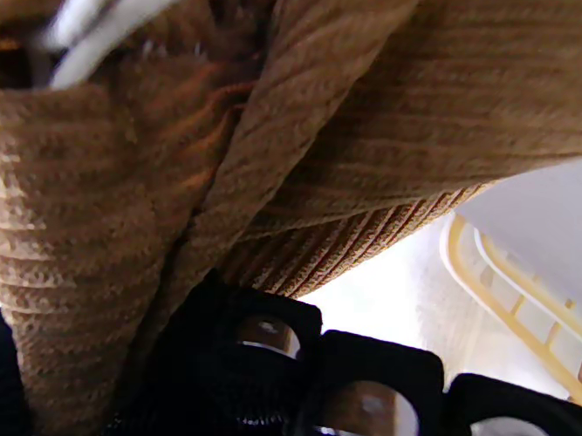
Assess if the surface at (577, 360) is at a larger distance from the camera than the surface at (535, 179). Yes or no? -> Yes
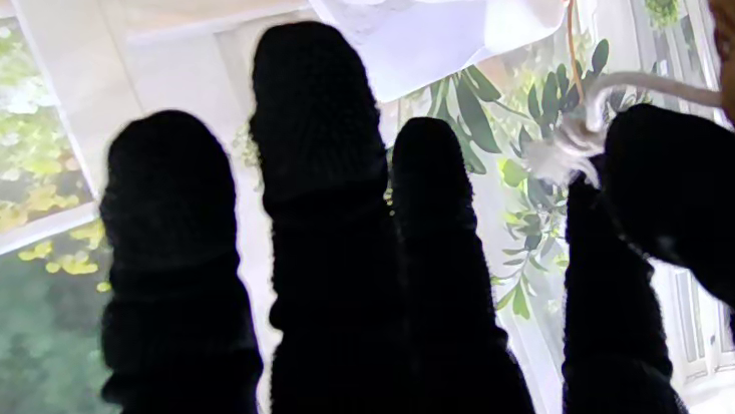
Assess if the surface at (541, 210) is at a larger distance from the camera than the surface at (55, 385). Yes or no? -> Yes
